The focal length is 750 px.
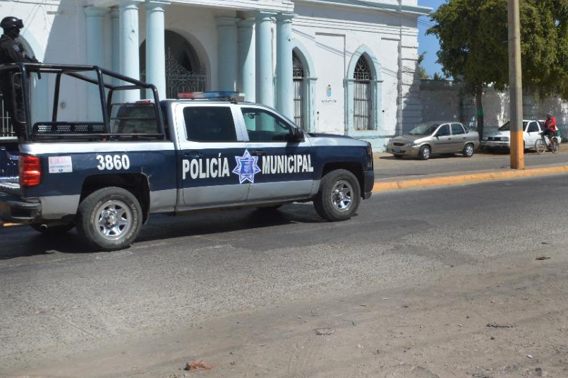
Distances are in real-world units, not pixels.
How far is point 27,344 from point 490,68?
2649 centimetres

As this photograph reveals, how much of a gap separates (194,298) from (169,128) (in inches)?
127

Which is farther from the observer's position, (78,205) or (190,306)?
(78,205)

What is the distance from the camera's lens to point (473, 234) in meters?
9.83

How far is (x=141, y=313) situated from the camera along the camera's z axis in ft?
21.1

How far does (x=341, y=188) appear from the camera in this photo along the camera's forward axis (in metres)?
11.1

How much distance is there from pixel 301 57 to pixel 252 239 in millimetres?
18466

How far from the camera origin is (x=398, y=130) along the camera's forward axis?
30432 millimetres

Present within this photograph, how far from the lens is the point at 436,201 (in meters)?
13.1

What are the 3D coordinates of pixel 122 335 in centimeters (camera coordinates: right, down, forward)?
(-122, 110, 585)

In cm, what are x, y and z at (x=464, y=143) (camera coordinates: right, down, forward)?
(685, -173, 2799)

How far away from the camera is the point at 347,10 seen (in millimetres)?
28305

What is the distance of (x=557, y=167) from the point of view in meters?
18.9

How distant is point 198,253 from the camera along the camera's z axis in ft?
29.3

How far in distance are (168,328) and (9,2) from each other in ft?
58.6

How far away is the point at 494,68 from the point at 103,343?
2622 cm

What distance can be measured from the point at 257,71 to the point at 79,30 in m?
5.54

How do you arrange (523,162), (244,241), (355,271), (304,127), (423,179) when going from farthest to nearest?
(304,127), (523,162), (423,179), (244,241), (355,271)

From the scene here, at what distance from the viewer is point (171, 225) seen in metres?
11.1

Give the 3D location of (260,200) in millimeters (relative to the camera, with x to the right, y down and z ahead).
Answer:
(-321, 150, 10214)

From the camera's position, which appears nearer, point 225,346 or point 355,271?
point 225,346

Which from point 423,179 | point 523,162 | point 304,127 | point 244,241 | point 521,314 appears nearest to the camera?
point 521,314

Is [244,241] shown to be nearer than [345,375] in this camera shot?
No
